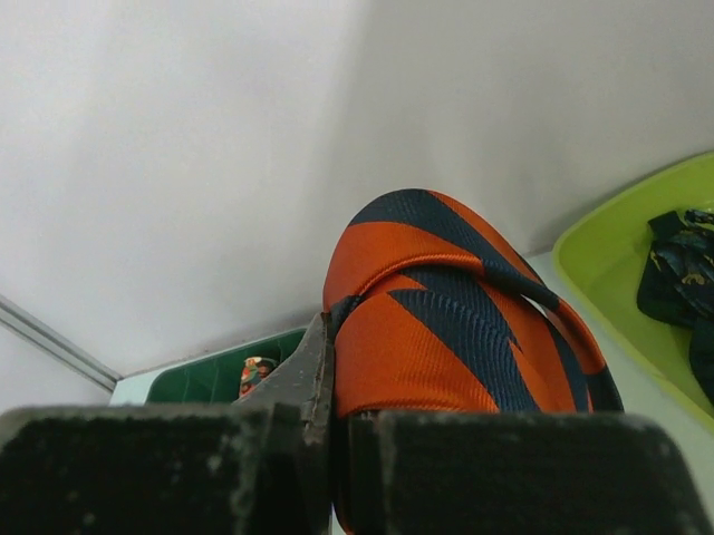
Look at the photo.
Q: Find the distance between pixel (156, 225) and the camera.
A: Depth: 69.7 centimeters.
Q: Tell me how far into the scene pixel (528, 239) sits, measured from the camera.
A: The depth is 71.0 centimeters.
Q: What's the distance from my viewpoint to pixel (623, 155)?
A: About 61.4 centimeters.
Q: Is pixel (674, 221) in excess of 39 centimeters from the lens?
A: Yep.
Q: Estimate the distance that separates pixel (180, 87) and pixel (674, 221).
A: Straight line: 63.0 centimeters.
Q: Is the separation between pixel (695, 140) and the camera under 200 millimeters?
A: Nope.
